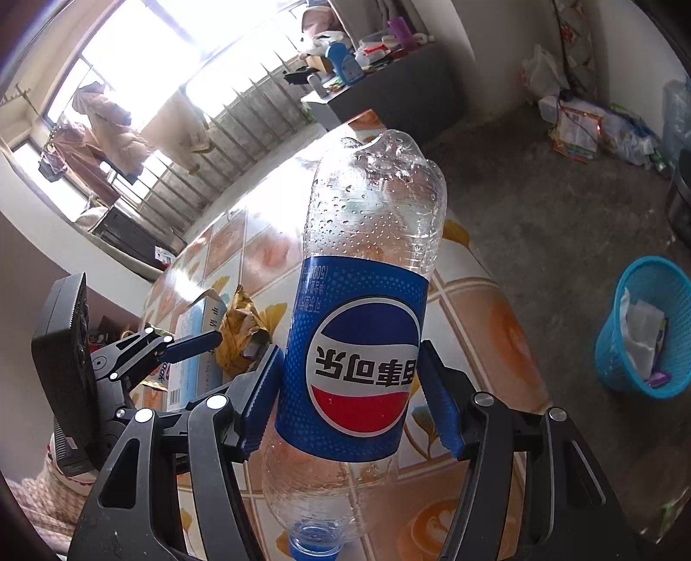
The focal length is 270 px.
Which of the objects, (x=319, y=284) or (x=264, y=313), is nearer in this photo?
(x=319, y=284)

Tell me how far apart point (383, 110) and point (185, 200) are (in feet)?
6.85

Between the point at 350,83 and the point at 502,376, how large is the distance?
99.9 centimetres

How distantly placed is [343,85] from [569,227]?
0.89 m

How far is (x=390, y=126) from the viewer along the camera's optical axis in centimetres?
91.0

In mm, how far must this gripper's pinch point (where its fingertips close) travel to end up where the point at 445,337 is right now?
58

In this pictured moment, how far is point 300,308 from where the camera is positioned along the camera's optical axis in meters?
0.10

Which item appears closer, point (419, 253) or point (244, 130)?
point (419, 253)

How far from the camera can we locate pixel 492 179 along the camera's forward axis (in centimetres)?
76.3

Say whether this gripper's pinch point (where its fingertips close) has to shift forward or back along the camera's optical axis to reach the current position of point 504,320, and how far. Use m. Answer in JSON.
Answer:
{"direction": "forward", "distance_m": 0.022}

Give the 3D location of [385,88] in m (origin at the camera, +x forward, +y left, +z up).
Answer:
(0.790, -0.113, 0.730)

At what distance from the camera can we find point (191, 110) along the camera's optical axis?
1.45 meters

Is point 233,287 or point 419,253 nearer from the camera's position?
point 419,253

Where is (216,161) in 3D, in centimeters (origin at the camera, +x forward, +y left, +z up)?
(192.2, 121.4, 106.9)

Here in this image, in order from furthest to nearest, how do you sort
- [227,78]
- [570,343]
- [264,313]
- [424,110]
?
[227,78]
[424,110]
[570,343]
[264,313]

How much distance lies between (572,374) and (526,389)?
501 millimetres

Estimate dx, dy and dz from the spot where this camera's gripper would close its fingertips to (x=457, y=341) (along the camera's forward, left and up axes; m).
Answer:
(0.017, -0.060, 0.002)

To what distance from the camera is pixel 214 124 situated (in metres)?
1.68

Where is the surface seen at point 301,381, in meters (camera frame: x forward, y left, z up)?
(0.090, 0.019, -0.036)

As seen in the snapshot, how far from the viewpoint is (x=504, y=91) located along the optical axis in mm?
800

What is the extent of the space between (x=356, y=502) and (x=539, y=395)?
0.13 m

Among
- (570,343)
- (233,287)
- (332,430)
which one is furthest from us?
(570,343)

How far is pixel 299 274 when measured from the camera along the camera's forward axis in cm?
25.0

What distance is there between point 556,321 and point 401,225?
0.61 metres

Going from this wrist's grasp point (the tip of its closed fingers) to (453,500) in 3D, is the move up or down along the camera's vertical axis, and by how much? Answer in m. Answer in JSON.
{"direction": "down", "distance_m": 0.080}

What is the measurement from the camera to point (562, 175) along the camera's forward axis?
624 mm

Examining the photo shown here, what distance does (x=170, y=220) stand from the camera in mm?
2106
